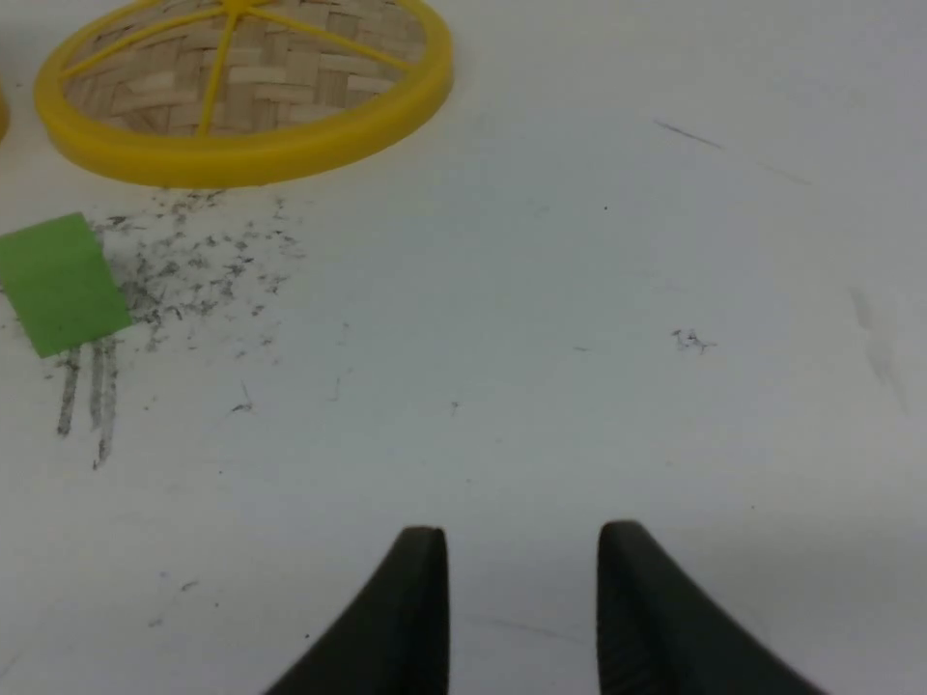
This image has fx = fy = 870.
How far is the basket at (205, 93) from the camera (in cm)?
44.9
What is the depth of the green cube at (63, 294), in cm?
31.5
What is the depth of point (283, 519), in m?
0.27
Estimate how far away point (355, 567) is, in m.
0.26
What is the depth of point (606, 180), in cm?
40.7
